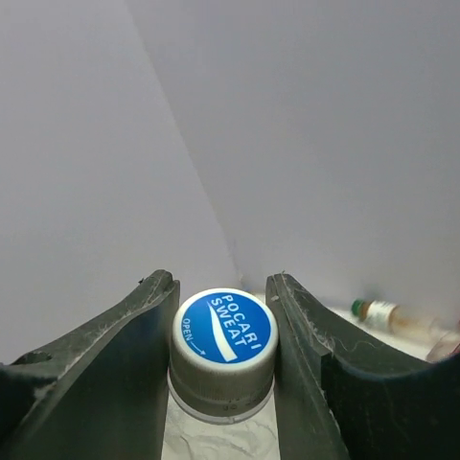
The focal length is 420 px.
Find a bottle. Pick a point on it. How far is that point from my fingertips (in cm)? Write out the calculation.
Where the fingertips would meet: at (221, 280), depth ≈ 14.9 cm
Bottle: at (386, 318), depth ≈ 79.9 cm
Forward = object depth - fingertip depth = 79.9 - 14.9 = 65.0 cm
Right of the fingertips ≈ 30.5 cm
Down from the fingertips ≈ 15.4 cm
Total distance = √(forward² + right² + down²) = √(65.0² + 30.5² + 15.4²) = 73.4 cm
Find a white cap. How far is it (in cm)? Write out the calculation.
Position in the image: (225, 330)
Edge pixels: (217, 423), (228, 288)
Size in pixels = √((228 - 217)² + (423 - 288)²) = 135 px
Real size ≈ 3.9 cm
Depth = focal length × real size / size in pixels = 420 × 3.9 / 135 = 12.1 cm
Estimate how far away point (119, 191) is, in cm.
85.5
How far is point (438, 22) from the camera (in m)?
0.54
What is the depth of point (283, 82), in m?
0.74
